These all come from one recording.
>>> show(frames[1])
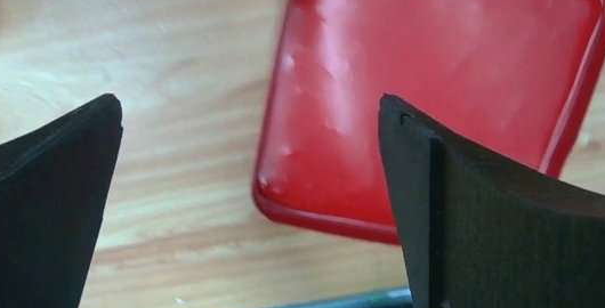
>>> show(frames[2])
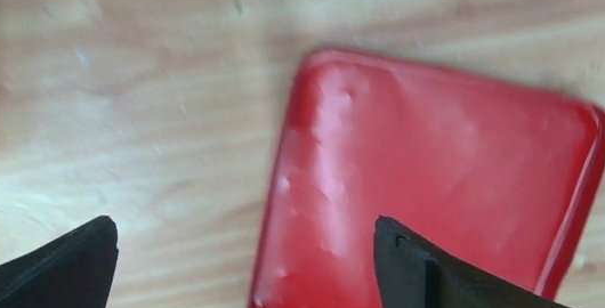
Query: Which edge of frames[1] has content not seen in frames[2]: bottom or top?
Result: bottom
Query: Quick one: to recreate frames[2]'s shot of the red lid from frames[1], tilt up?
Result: yes
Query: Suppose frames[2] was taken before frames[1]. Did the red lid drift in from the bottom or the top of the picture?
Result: the bottom
